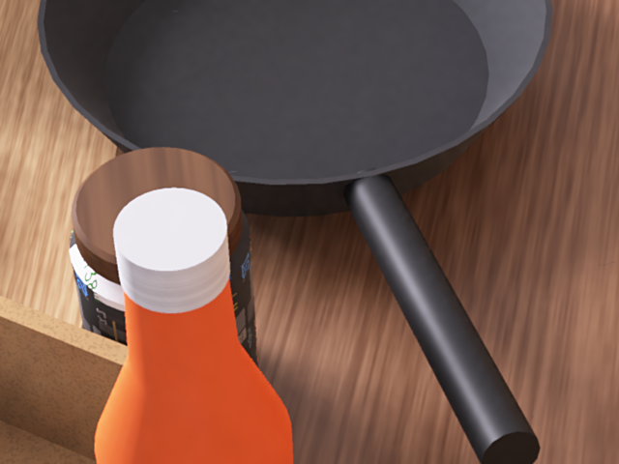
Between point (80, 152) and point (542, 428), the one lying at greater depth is point (80, 152).
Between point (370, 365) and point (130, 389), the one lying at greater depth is point (370, 365).
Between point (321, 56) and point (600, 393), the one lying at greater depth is point (321, 56).
